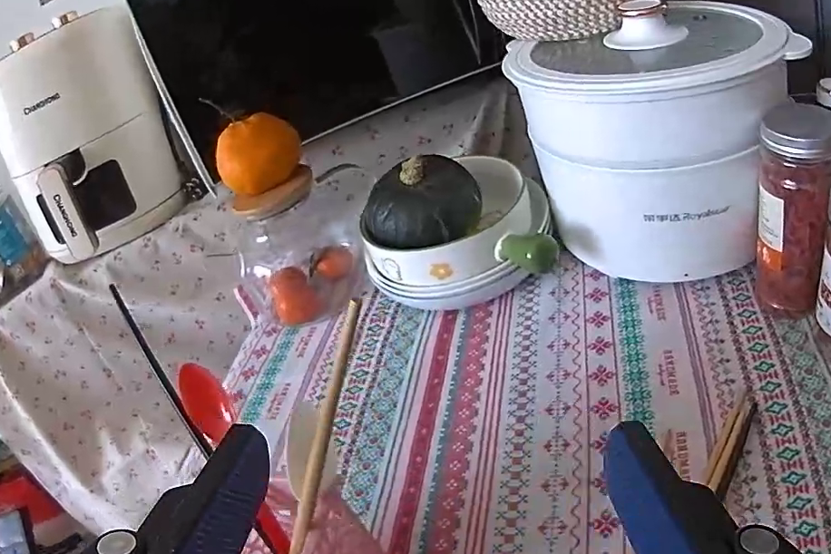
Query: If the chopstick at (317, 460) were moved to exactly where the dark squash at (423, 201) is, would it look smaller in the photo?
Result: yes
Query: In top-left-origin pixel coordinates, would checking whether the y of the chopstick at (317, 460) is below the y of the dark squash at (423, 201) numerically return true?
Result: no
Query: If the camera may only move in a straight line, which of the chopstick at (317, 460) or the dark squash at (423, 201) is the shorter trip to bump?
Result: the chopstick
